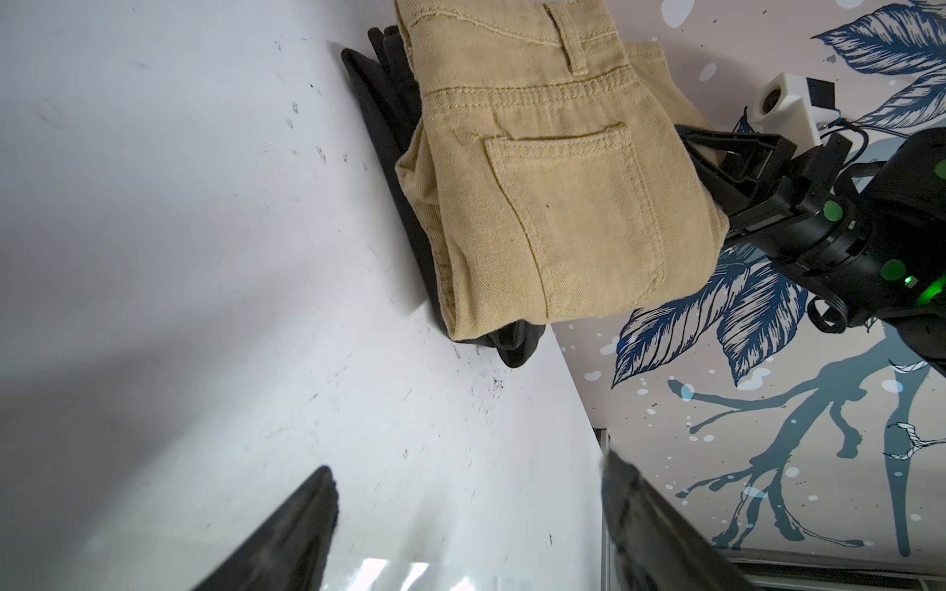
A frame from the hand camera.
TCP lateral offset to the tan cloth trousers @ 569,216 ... 6 cm right.
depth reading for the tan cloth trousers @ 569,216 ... 21 cm.
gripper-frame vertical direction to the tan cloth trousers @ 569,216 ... Up.
